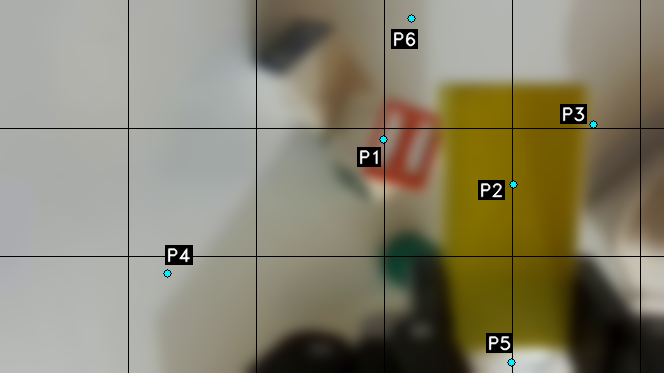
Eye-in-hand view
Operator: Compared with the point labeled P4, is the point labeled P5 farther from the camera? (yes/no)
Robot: Yes
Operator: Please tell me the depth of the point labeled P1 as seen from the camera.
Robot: 25.6 cm
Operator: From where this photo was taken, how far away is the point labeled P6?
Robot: 32.1 cm
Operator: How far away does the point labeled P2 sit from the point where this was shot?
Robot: 14.3 cm
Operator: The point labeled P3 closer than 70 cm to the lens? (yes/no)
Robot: Yes
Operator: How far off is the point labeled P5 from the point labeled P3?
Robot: 15.5 cm
